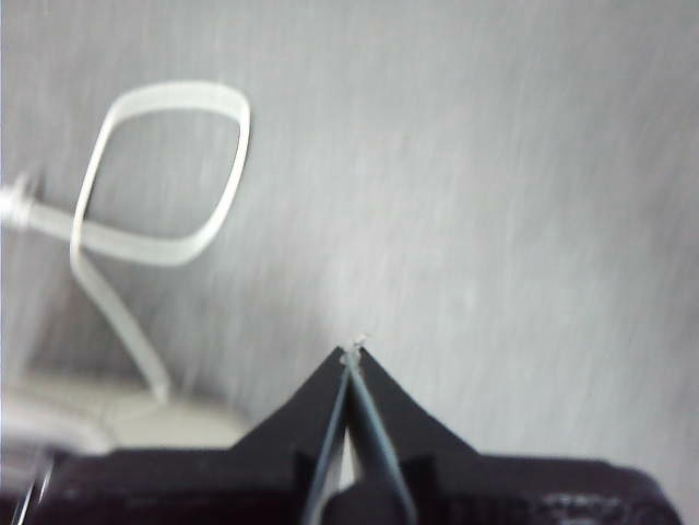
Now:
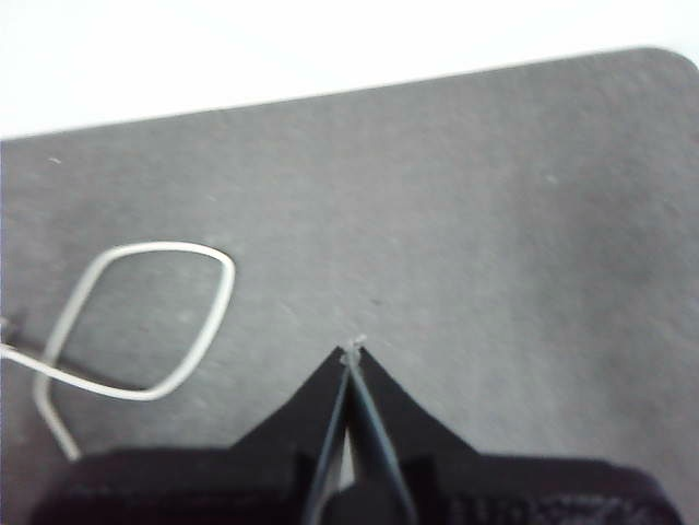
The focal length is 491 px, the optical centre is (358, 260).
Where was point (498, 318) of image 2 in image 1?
[538, 166]
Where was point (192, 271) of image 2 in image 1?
[209, 125]
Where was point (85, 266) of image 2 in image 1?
[98, 122]
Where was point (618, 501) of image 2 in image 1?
on the gripper
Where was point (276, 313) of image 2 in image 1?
[300, 167]
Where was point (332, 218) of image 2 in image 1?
[356, 61]
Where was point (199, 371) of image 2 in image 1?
[224, 230]
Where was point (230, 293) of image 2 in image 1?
[251, 147]
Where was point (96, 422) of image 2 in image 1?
[129, 277]
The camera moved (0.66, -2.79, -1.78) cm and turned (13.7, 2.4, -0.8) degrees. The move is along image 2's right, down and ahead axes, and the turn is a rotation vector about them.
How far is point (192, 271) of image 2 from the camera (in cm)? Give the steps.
Same point in image 1: (209, 125)
Lens distortion: small
Without the rotation = (209, 125) rotated by (-13.7, -2.4, 0.8) degrees = (193, 243)
Shift in y = 243 - 271 = -28 px
Pixels from centre = 243 - 260 = -17 px
Depth = (focal length · move down - pixels from centre · move ahead) / shift = (491 · (-2.79) - (-17) · (-1.78)) / (-28) = (-1369.89 - 30.26) / (-28) = -1400.15 / (-28) = 50.0 cm
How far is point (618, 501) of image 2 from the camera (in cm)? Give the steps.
Same point in image 1: it moves with the camera, so can't triangulate
Depth by eye ≈ 5.4 cm
